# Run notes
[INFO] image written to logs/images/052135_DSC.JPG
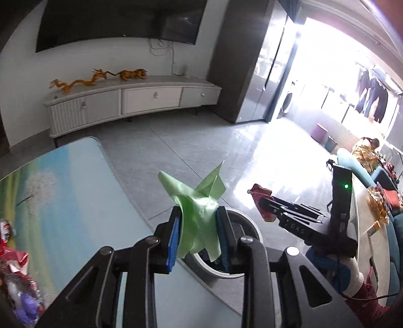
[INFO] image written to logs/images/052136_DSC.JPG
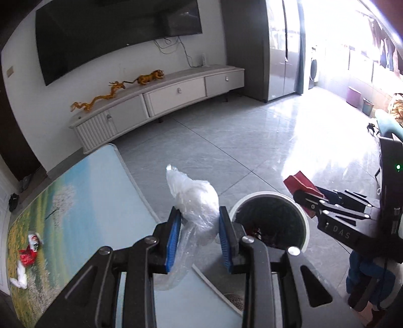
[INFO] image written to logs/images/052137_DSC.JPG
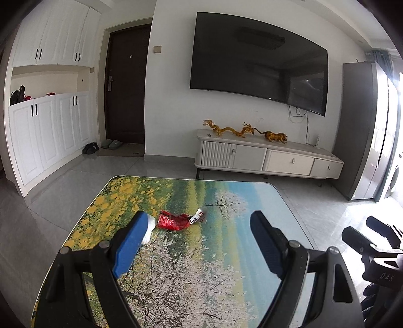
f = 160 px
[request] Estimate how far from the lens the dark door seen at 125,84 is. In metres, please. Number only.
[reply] 1.88
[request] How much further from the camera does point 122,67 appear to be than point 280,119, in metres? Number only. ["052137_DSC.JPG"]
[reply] 0.32
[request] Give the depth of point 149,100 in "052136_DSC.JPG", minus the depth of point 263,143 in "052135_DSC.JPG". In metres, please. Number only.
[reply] -0.57
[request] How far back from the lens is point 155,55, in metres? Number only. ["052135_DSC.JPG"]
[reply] 1.19
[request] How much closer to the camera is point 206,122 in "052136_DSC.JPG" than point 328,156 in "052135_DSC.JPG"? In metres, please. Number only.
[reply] 1.13
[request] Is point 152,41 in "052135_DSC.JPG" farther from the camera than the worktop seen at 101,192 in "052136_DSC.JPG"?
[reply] yes
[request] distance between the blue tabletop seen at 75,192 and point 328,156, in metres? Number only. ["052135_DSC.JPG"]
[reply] 3.77
